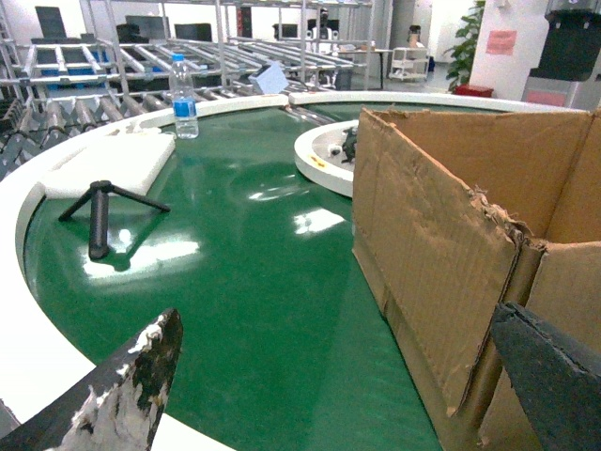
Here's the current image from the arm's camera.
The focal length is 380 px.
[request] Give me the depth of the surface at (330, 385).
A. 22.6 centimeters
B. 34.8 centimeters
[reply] B
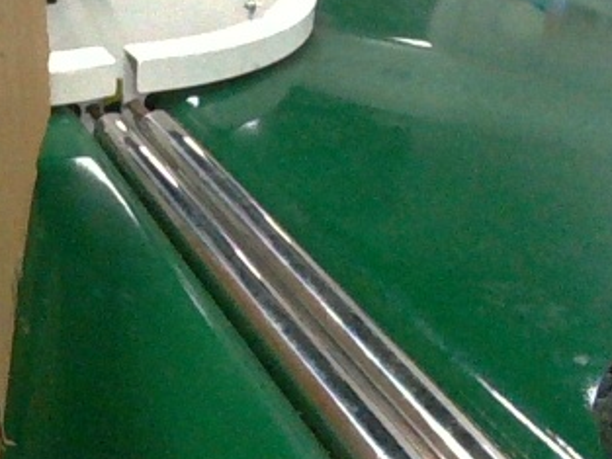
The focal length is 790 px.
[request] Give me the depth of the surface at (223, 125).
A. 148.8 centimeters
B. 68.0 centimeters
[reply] B
